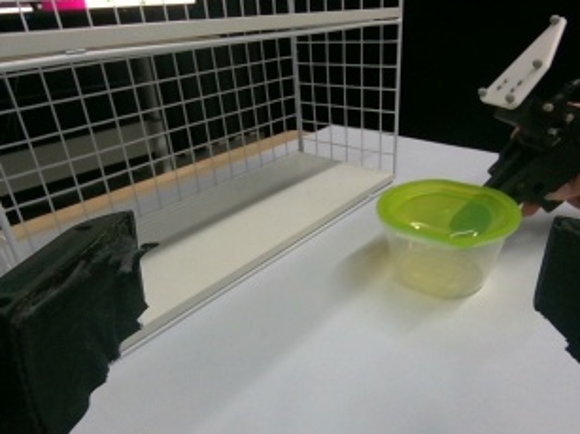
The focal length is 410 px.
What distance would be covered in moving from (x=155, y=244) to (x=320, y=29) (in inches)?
9.47

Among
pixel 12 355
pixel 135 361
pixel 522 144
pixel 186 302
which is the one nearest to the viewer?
pixel 12 355

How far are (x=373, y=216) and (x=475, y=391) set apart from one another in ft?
0.75

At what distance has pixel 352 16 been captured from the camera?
373 millimetres

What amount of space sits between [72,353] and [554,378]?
0.884ft

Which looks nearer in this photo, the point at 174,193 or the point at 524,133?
the point at 524,133

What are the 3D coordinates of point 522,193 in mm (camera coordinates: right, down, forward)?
(189, -19, 328)

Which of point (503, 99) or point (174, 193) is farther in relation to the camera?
point (174, 193)

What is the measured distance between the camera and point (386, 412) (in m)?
0.23

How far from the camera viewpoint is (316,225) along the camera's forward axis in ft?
1.34

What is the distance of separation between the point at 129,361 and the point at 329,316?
0.464ft

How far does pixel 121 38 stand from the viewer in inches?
8.80

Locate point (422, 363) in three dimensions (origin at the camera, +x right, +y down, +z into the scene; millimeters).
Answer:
(84, 93, 258)

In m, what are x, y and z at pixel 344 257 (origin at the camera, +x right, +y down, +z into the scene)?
(0.050, 0.037, 0.372)

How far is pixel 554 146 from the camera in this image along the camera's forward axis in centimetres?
31.5

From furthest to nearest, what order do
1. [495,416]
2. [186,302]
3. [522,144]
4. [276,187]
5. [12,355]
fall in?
[276,187]
[522,144]
[186,302]
[495,416]
[12,355]

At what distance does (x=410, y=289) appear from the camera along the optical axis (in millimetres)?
325

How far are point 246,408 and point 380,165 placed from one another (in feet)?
1.25

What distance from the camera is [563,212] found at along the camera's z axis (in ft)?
1.38

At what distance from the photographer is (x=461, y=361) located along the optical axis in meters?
0.26

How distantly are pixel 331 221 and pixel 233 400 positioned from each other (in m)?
0.23

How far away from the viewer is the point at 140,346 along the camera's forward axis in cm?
28.8
